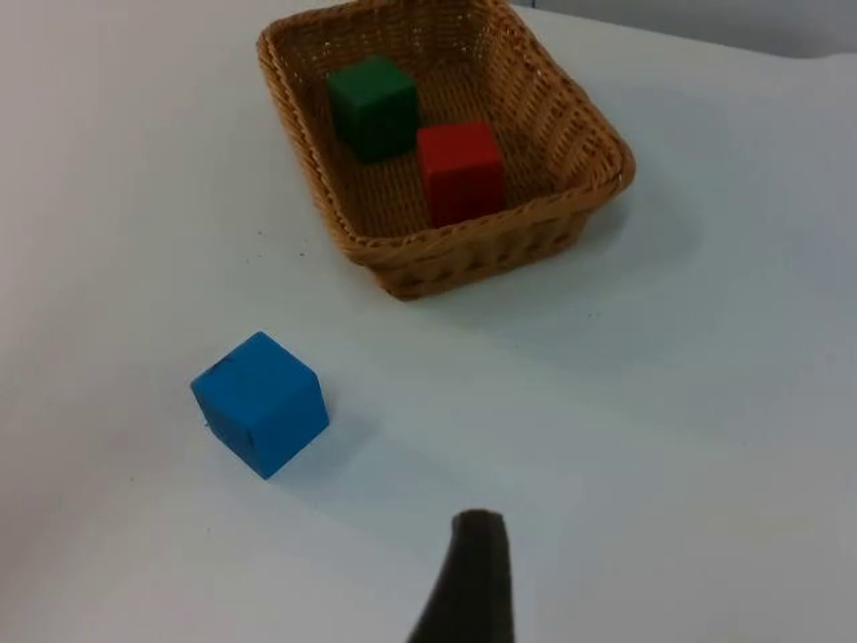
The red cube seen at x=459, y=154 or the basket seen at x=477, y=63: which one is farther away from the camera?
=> basket
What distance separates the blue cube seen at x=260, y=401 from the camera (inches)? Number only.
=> 16.7
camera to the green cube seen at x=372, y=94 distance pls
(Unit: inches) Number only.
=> 22.6
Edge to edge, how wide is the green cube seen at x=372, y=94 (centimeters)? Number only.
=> 6.6
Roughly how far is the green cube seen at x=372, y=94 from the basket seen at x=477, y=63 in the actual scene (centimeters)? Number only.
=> 13.2
